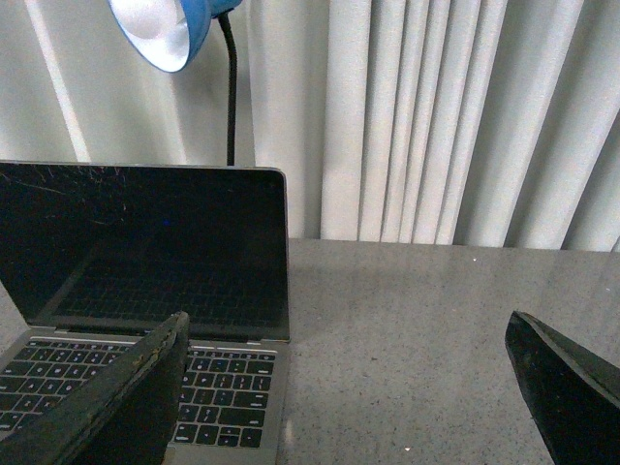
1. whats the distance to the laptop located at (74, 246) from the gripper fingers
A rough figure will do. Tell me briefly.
roughly 35 centimeters
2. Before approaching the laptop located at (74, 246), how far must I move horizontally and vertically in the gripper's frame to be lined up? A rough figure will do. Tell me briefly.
You'd move 24 centimeters to the left and 12 centimeters down.
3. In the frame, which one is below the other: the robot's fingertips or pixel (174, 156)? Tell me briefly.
The robot's fingertips appear below pixel (174, 156) in the frame.
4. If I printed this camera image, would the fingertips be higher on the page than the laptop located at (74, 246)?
No.
